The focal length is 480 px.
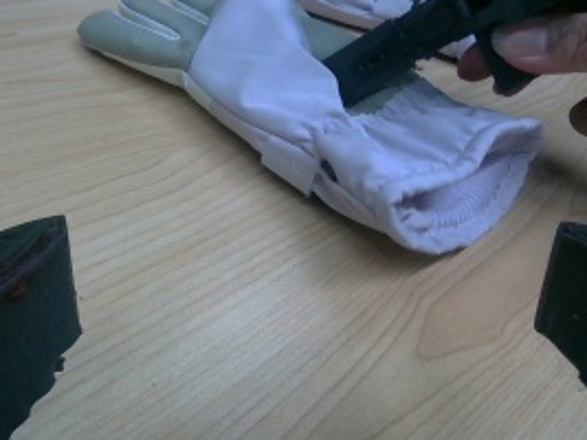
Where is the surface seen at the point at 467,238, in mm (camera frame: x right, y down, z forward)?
(69, 7, 195)

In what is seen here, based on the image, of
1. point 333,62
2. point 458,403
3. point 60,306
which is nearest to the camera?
point 60,306

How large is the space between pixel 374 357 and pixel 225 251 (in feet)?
0.206

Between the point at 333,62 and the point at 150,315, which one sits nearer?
the point at 150,315

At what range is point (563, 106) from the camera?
1.071 feet

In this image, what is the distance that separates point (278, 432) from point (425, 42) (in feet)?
0.517

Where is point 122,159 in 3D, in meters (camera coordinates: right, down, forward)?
(-0.074, -0.026, 0.201)

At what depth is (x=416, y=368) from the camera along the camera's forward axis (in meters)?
0.150

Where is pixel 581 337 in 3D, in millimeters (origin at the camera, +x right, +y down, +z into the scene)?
(49, 20, 84)

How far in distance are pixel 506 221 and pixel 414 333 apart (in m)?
0.088

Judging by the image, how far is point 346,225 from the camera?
197 mm

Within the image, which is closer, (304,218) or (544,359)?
(544,359)

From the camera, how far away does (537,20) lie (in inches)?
7.34

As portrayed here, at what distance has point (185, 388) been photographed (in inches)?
5.10

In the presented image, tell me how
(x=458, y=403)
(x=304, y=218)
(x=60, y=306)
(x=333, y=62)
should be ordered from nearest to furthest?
(x=60, y=306), (x=458, y=403), (x=304, y=218), (x=333, y=62)

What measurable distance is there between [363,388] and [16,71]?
9.14 inches

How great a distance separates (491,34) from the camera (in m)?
0.195

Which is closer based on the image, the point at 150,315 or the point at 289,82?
the point at 150,315

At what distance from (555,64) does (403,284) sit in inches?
4.13

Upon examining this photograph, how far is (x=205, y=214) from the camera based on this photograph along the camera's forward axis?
7.28 inches

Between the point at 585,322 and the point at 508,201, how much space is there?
14.8 cm

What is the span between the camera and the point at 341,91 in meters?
0.221

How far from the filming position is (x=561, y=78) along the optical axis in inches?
14.35
